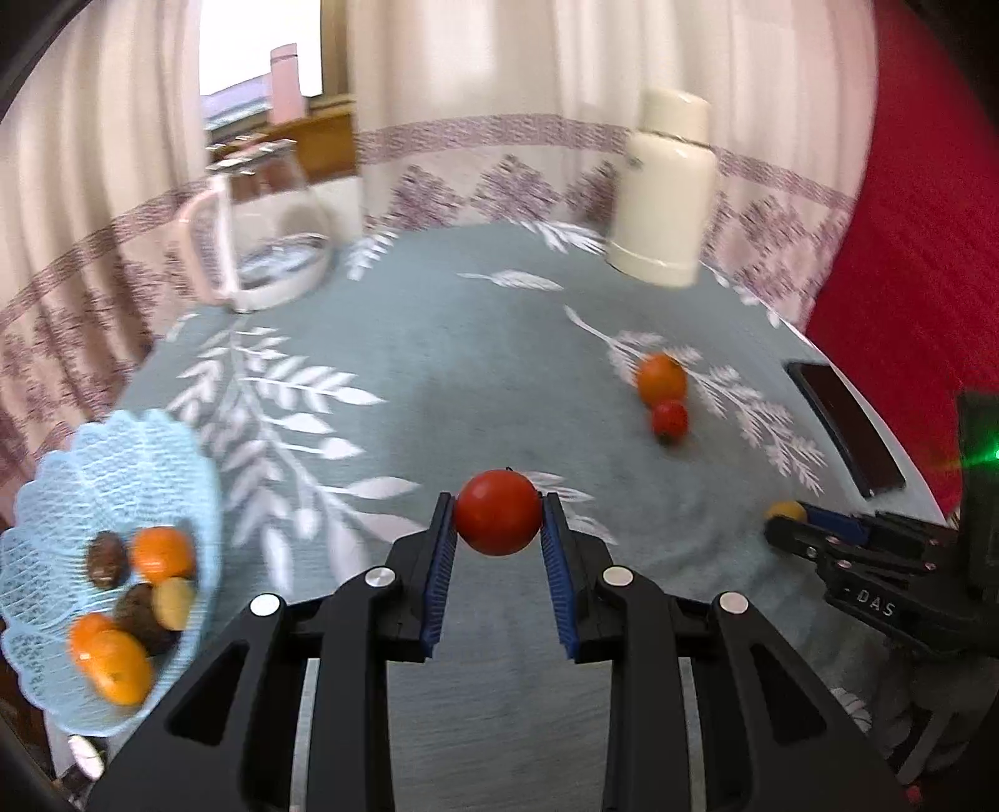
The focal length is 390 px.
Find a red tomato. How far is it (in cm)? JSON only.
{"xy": [497, 508], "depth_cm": 10.6}
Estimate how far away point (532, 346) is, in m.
0.313
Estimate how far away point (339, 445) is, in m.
0.237
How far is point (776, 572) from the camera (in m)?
0.162
